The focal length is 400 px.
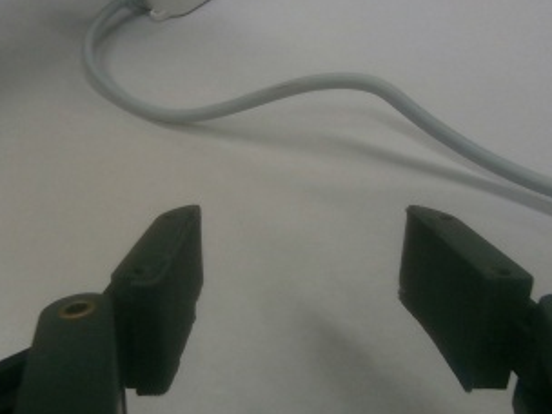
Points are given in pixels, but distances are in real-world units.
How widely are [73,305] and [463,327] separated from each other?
71mm

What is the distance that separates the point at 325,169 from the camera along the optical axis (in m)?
0.190

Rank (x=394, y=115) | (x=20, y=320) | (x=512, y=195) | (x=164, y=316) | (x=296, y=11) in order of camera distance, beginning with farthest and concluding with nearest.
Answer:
(x=296, y=11) → (x=394, y=115) → (x=512, y=195) → (x=20, y=320) → (x=164, y=316)

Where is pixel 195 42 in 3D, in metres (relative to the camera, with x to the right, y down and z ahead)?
(-0.056, -0.114, 0.271)

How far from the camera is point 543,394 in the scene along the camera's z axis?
61mm

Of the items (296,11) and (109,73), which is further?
(296,11)

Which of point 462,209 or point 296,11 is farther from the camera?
point 296,11

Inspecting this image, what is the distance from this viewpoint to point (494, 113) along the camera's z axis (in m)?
0.205

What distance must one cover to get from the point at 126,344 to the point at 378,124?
173mm

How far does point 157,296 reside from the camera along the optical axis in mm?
67

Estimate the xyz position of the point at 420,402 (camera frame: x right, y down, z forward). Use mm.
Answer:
(46, 63, 127)

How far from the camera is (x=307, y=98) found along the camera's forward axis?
0.735 feet

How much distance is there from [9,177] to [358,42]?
219 mm

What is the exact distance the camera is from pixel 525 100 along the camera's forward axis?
209 millimetres

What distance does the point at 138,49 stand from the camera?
27.1 cm

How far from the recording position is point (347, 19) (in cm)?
27.4

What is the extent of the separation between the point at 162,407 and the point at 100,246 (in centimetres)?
7.6
